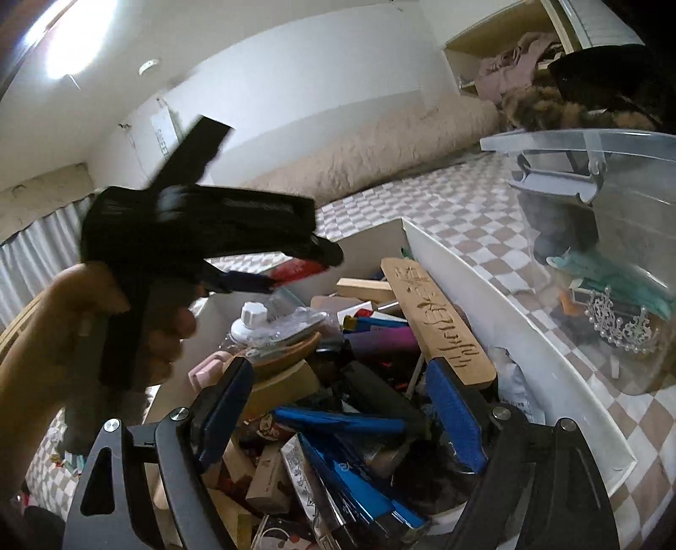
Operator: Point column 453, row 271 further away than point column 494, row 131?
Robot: No
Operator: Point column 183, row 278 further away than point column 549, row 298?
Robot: No
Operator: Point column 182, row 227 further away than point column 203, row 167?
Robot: No
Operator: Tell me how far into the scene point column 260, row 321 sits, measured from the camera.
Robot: 27.2cm
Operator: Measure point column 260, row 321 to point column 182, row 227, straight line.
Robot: 18.6cm
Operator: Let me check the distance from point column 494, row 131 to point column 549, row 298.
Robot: 91.3cm
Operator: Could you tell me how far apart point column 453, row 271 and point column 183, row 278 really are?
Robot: 18.1cm
